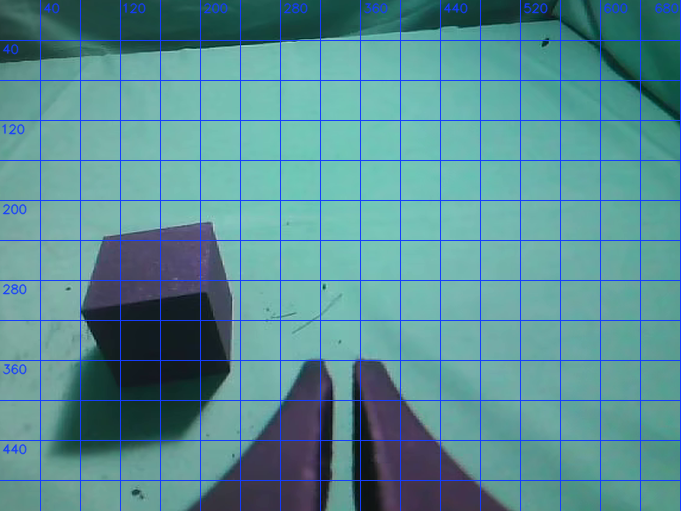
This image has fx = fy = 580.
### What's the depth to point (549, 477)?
24.1 cm

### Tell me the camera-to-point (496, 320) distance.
30.6 cm

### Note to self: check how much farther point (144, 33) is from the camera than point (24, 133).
13.5 cm

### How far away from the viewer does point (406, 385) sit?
28.0 cm

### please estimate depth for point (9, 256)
37.8 cm

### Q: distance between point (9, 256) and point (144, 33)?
36.3 cm

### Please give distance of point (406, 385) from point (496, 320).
6.2 cm

